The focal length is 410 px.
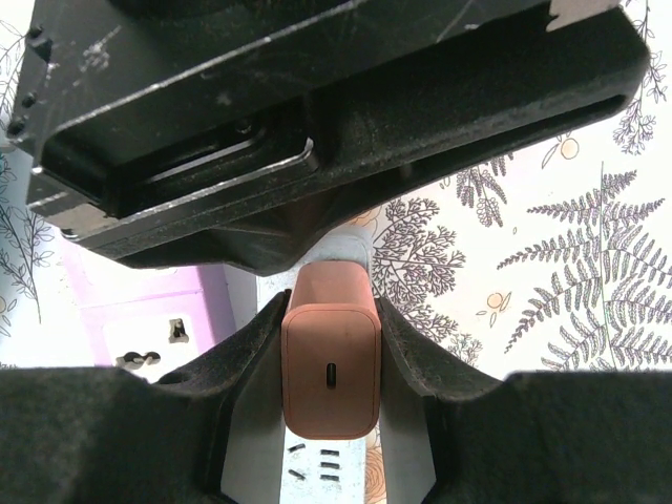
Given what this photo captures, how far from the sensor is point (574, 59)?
60 millimetres

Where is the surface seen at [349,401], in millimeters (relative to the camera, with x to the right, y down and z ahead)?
(3, 41, 112)

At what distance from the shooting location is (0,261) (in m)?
0.179

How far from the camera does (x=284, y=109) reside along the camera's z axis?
67 mm

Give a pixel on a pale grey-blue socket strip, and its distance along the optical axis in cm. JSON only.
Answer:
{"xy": [261, 441], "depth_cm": 8.1}

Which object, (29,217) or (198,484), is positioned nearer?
(198,484)

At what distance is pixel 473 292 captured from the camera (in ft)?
0.626

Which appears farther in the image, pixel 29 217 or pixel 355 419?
pixel 29 217

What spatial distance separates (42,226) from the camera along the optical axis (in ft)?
0.578

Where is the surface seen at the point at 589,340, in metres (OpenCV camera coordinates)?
(0.122, 0.044, 0.199)

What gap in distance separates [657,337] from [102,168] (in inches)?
9.56

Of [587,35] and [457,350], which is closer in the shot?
[587,35]

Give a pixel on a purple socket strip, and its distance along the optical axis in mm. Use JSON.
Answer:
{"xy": [158, 315], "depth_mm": 156}

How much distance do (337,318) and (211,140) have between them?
0.058 metres

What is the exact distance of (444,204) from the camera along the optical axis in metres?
0.180

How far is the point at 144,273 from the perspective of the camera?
15.1cm

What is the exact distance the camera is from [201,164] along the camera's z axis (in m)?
0.069

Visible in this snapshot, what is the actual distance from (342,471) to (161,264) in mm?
129

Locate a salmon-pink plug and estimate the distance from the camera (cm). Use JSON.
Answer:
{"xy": [330, 357], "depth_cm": 11.1}

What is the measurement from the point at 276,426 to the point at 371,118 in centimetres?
7.4
